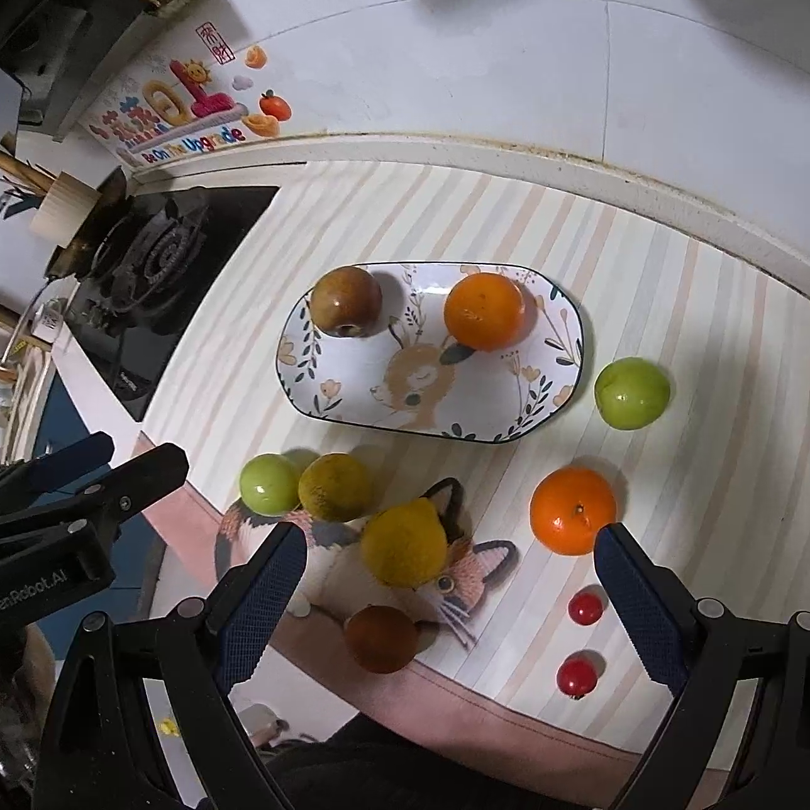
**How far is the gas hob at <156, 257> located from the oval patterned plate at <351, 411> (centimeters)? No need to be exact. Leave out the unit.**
52

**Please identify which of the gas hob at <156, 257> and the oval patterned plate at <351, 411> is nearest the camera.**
oval patterned plate

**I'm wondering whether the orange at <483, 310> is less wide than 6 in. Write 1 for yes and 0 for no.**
1

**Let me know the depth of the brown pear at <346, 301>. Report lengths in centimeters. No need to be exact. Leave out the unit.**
30

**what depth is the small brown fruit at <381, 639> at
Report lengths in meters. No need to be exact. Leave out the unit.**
0.24

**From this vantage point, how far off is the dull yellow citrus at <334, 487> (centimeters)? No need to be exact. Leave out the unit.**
27

